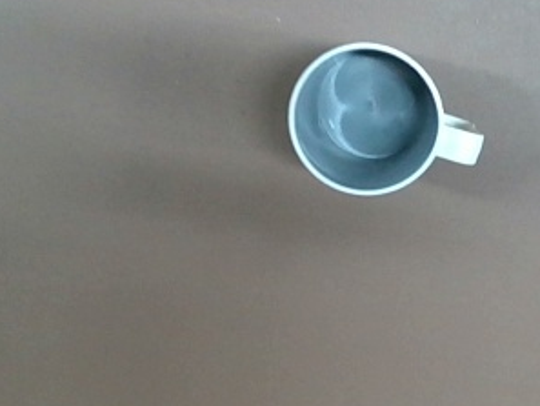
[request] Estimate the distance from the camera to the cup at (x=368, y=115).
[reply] ~45.6 cm.
